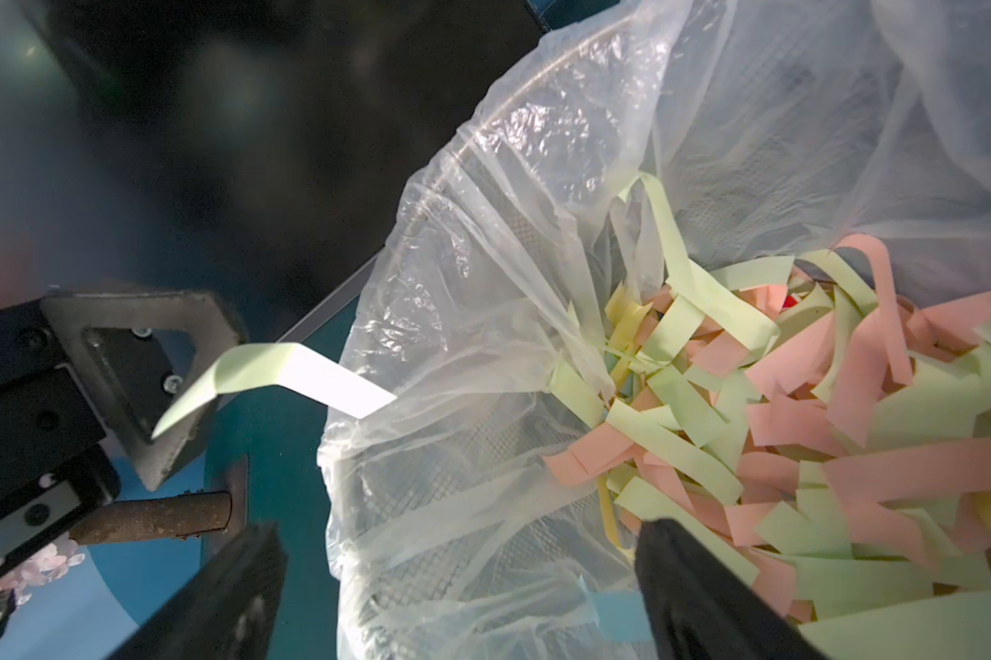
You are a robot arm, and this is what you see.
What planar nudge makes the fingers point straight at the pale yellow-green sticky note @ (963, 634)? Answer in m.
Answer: The lateral and vertical move bringing the gripper in line with the pale yellow-green sticky note @ (963, 634) is 0.169 meters right and 0.067 meters down.
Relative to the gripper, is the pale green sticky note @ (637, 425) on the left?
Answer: Nope.
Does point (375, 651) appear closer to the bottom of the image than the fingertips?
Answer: Yep.
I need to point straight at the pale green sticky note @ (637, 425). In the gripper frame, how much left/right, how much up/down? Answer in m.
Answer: The sideways and vertical offset from the gripper's axis to the pale green sticky note @ (637, 425) is 0.110 meters right and 0.086 meters down.
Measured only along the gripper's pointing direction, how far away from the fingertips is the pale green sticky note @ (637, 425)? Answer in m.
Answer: Counting only the direction the gripper points, the pale green sticky note @ (637, 425) is ahead of the jaw tips by 0.141 meters.
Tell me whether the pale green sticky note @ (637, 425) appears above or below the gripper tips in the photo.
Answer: In the photo, the pale green sticky note @ (637, 425) is above the gripper tips.
